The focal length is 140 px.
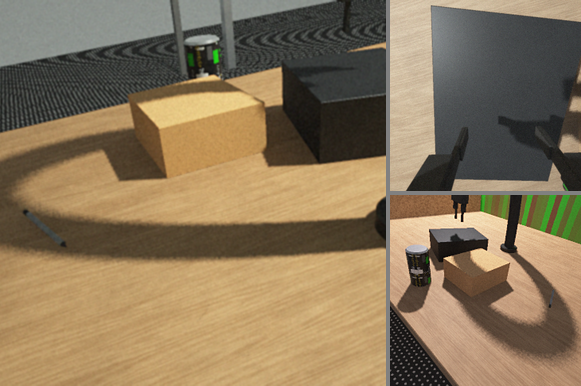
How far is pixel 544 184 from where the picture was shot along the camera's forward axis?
327 millimetres

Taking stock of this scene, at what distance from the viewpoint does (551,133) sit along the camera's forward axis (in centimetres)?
18.7

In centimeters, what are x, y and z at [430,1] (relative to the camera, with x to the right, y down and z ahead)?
(-8.3, -14.3, 21.5)

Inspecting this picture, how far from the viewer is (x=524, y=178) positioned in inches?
8.21

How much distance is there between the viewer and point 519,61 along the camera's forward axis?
159mm

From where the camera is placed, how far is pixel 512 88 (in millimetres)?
168

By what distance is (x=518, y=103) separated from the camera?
0.570 ft

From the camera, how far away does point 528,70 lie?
162 millimetres

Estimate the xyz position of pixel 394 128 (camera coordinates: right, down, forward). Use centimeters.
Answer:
(-17.6, 6.4, 27.5)

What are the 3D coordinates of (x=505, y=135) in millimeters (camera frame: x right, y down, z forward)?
(27, 53, 186)

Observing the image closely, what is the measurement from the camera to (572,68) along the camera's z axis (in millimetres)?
162

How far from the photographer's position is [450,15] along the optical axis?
14.4 cm
